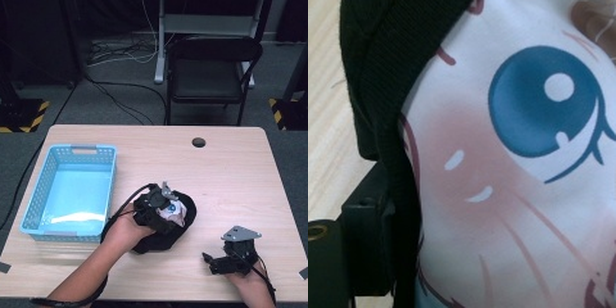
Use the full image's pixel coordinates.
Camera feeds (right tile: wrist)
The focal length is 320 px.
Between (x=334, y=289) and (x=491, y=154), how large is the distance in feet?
0.117

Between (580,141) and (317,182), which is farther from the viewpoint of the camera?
(317,182)

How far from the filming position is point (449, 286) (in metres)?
0.062

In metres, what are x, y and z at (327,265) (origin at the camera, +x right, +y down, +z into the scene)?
(-0.025, 0.021, 0.060)

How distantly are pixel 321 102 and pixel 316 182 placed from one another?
0.049 m

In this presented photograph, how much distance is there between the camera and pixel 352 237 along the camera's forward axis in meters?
0.073

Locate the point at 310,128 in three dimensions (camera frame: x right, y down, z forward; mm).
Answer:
(-90, -15, 189)

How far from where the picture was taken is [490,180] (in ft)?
0.191

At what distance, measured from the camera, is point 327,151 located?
0.185 m

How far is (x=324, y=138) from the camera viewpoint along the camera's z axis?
18.7 centimetres

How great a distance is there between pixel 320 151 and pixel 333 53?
6.5 centimetres

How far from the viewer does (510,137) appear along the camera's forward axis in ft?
0.186

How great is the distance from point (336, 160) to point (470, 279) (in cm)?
14.5

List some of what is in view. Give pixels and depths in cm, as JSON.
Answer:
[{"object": "soft bag", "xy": [528, 173], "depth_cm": 5.7}]

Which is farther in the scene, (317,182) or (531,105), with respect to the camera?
(317,182)

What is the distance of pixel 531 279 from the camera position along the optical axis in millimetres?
57

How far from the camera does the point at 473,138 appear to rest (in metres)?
0.058
